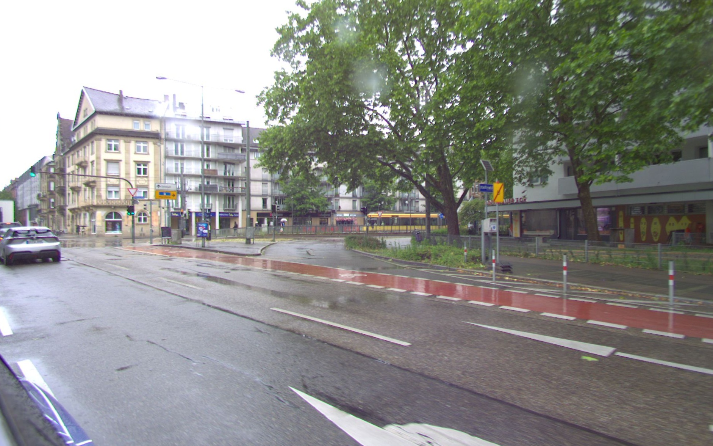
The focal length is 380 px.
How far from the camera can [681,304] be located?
300 inches

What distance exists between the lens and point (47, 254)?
15518 millimetres

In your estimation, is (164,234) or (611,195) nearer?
(611,195)

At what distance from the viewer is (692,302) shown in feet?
26.2

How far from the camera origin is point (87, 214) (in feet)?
198

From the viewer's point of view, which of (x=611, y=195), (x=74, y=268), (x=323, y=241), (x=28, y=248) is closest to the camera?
(x=74, y=268)

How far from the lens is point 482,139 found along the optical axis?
19.2 m

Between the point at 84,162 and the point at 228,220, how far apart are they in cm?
2495

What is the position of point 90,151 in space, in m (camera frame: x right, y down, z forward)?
(-42.39, -11.14, 59.88)

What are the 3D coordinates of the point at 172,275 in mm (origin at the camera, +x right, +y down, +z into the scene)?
(-5882, 1625, 12068)

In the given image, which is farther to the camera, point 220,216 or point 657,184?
point 220,216

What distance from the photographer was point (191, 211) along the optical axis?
62281 mm

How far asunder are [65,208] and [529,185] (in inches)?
3228

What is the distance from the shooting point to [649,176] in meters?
25.7

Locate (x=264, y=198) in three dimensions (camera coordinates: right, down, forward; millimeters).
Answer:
(-17219, -4415, 70787)

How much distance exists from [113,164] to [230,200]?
1829cm

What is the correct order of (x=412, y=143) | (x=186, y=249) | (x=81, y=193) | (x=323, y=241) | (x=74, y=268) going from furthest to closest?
(x=81, y=193) → (x=323, y=241) → (x=186, y=249) → (x=412, y=143) → (x=74, y=268)

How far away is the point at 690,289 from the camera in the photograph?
749 cm

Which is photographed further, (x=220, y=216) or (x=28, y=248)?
(x=220, y=216)

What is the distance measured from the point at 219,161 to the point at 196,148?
4149 mm

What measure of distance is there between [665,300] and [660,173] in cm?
2170

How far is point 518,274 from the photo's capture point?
10578 mm

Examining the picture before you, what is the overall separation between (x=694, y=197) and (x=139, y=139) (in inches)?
2604
